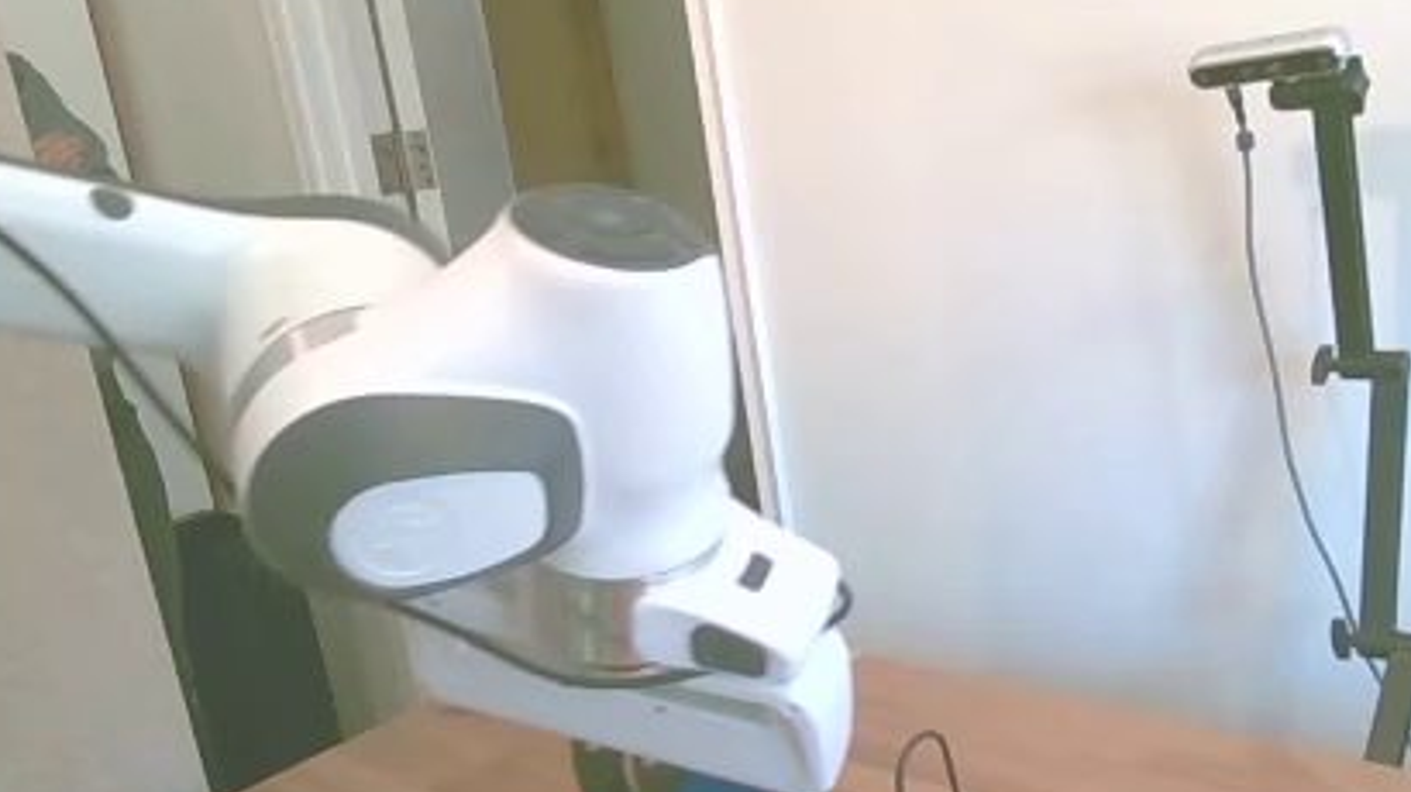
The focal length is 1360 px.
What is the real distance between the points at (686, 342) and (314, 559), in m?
0.14
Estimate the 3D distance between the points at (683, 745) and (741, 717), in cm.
3.6
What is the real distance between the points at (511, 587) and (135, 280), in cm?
18.9
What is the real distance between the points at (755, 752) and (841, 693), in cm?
4.6
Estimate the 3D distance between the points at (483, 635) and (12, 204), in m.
0.25
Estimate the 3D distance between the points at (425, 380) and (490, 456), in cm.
3.3
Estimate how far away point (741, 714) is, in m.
0.58
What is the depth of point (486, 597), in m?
0.58
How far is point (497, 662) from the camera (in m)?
0.60
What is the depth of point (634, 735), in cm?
60.2
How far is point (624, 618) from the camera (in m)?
0.53
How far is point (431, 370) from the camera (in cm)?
45.0
